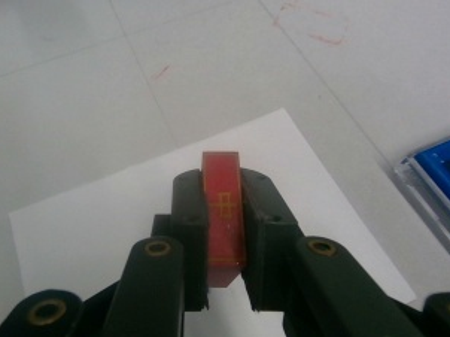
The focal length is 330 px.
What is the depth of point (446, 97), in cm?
17.4
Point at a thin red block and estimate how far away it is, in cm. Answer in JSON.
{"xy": [222, 224], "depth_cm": 8.8}
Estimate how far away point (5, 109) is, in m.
0.186
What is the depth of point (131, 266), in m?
0.065
